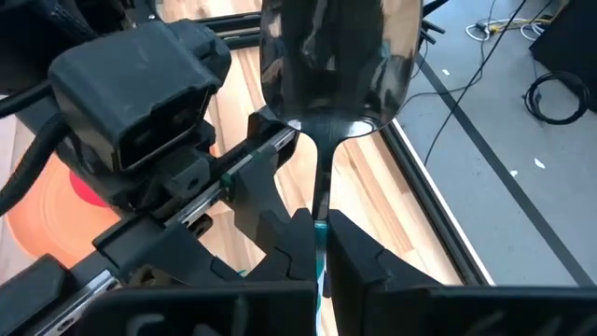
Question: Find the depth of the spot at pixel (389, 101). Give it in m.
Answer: Around 0.097 m.

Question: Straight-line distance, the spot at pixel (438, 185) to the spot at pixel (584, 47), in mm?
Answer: Around 1280 mm.

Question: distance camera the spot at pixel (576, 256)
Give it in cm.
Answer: Around 129.3 cm.

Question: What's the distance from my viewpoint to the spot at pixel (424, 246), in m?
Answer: Around 0.399 m.

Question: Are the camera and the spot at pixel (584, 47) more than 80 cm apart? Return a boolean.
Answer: True

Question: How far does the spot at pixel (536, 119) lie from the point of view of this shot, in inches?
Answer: Around 66.3 in.

